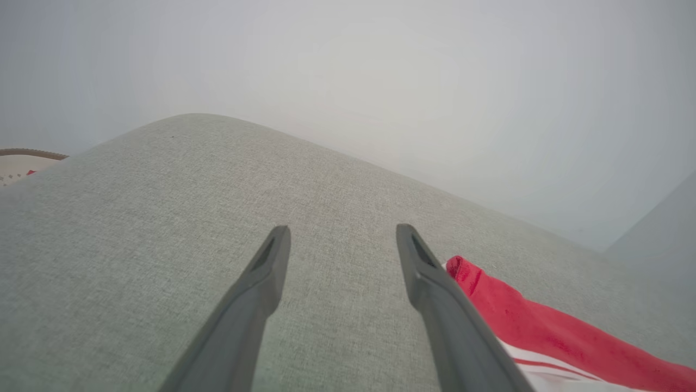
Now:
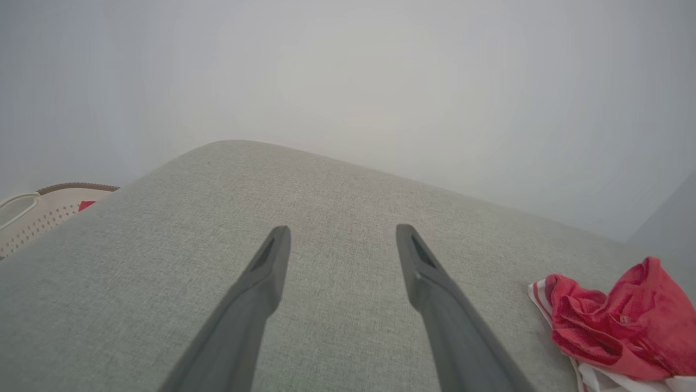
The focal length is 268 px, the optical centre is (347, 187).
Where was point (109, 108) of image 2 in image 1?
[67, 67]
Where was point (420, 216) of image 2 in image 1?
[408, 216]
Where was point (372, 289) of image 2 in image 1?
[352, 301]
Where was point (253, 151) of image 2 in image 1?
[227, 128]
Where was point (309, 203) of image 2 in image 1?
[286, 193]
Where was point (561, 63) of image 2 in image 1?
[563, 65]
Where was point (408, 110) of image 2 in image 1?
[401, 100]
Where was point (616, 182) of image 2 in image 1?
[600, 193]
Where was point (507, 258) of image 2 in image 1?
[499, 268]
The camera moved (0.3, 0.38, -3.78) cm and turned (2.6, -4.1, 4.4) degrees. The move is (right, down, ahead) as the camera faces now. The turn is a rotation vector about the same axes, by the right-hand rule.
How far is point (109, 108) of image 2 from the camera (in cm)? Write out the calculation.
In image 1: (67, 67)
Lens distortion: too large to triangulate
Estimated depth ≈ 63.1 cm
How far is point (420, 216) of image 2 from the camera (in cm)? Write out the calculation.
In image 1: (408, 216)
Lens distortion: small
Without the rotation = (408, 216) rotated by (-2.6, 4.1, -4.4) degrees = (432, 223)
Parallax in x = 432 - 420 = 12 px
Pixels from centre = 432 - 347 = 85 px
Depth = (focal length × move right - pixels from centre × move ahead) / parallax = (268 × 0.3 - 85 × (-3.78)) / 12 = (80.4 - (-321.3)) / 12 = 401.7 / 12 = 33.5 cm
